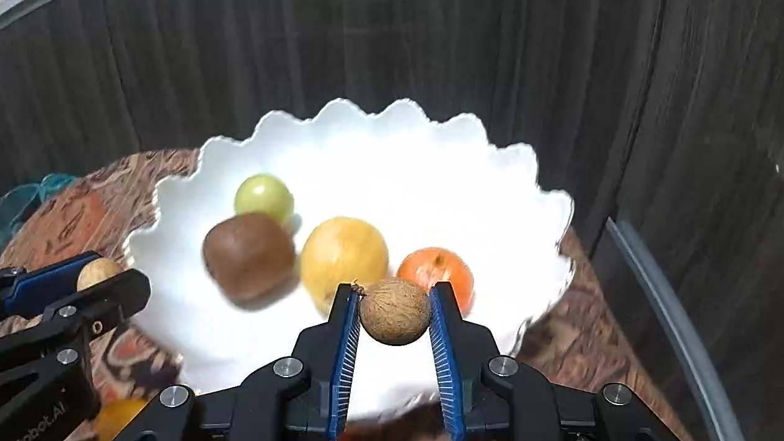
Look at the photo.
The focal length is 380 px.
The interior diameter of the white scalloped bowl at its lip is 266 millimetres.
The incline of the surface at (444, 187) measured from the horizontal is 42°.
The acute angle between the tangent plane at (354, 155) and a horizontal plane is 44°.
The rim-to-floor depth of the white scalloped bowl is 61 millimetres.
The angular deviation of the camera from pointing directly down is 49°.
